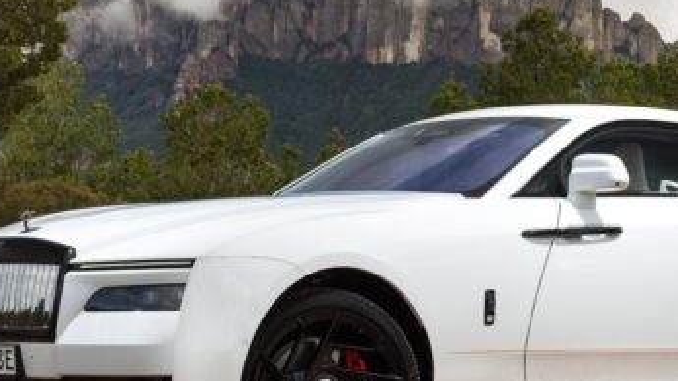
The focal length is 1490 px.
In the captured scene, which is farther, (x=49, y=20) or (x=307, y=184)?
(x=49, y=20)

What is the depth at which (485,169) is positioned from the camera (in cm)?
644

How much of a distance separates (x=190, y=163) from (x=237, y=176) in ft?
5.88

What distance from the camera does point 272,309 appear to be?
571 cm

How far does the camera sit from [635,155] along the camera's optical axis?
684cm

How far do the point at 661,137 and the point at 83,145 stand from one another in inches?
2474

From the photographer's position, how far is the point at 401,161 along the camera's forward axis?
22.4ft

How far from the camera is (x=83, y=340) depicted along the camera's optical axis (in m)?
5.63

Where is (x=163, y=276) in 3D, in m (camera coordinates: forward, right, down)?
(5.63, -0.65, 0.32)

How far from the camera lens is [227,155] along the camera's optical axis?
54.6 metres

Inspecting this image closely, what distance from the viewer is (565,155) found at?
6.54 m

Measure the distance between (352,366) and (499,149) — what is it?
1.31m

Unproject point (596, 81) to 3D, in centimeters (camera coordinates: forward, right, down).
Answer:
(4330, 754, -321)

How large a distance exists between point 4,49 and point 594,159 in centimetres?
3300

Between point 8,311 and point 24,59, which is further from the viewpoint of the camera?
point 24,59

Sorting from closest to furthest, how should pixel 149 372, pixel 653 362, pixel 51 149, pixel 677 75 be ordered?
1. pixel 149 372
2. pixel 653 362
3. pixel 677 75
4. pixel 51 149

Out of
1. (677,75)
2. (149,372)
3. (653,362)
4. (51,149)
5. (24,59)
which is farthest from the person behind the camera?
(51,149)

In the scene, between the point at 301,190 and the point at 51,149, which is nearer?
the point at 301,190

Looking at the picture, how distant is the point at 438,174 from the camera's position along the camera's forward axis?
256 inches

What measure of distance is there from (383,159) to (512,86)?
34284 millimetres

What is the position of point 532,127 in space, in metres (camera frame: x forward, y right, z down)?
(6.69, 0.87, -0.28)

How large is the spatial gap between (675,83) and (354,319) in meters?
42.8

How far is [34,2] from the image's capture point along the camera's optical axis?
39.2 metres
